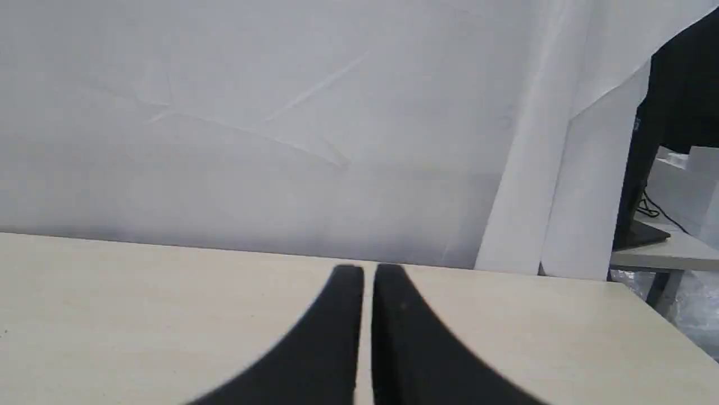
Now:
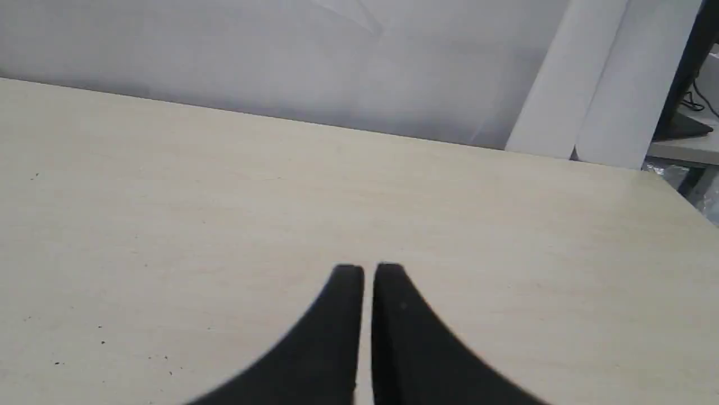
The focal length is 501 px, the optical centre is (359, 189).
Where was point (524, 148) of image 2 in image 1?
[493, 267]
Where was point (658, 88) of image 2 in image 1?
[608, 203]
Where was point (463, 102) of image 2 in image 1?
[430, 226]
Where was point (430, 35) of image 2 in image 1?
[393, 167]
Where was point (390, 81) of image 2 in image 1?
[359, 211]
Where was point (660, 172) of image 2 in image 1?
[628, 280]
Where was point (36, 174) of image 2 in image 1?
[6, 331]
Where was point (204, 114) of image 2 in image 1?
[179, 254]
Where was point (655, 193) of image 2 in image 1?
[624, 303]
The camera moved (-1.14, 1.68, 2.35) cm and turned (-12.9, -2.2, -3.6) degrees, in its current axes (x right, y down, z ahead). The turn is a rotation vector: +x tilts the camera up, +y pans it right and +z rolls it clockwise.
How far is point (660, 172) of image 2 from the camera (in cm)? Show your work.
Same point in image 1: (628, 280)
Lens distortion: small
Without the rotation = (628, 280) rotated by (12.9, 2.2, 3.6) degrees = (645, 184)
Disparity in x = 645 − 660 = -15 px
Pixels from centre = 645 − 359 = 286 px
Depth = (focal length × move right − pixels from centre × move ahead) ÷ disparity = (501 × (-1.14) − 286 × 2.35) ÷ (-15) = (-571.14 − 672.1) ÷ (-15) = -1243.24 ÷ (-15) = 82.9 cm
